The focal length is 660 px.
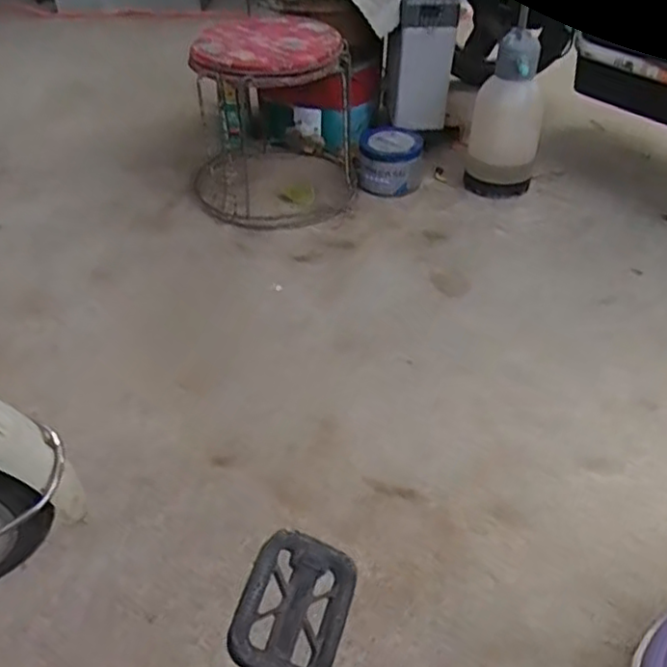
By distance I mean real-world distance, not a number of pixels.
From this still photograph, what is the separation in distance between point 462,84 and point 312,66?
2.526ft

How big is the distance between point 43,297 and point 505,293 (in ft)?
2.449

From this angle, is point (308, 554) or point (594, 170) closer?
point (308, 554)

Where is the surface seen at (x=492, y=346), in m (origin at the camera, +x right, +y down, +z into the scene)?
(0.233, 0.019, 0.971)

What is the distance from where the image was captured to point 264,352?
967 millimetres

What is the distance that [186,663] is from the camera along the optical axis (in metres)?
0.645

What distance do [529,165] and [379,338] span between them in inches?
20.82

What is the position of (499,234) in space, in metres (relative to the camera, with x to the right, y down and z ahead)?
(0.291, -0.173, 1.155)

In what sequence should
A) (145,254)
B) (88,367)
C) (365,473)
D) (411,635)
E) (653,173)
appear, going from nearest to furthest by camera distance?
(411,635) < (365,473) < (88,367) < (145,254) < (653,173)

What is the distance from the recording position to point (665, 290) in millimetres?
1045

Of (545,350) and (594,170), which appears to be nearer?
(545,350)

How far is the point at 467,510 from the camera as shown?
76.2 cm

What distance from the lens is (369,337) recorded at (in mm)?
991

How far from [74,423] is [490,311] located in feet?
2.037

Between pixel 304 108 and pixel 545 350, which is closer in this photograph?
pixel 545 350

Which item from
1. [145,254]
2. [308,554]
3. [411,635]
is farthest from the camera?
[145,254]

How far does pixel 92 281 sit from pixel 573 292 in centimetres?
79.1

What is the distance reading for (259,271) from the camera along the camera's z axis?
1109mm

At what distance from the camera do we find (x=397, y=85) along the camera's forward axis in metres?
1.313

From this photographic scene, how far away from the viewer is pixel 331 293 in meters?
1.076

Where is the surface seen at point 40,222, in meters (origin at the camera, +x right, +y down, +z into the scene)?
(-0.550, -0.209, 1.242)

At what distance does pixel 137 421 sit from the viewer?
854mm

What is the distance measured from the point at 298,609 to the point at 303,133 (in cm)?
113.1
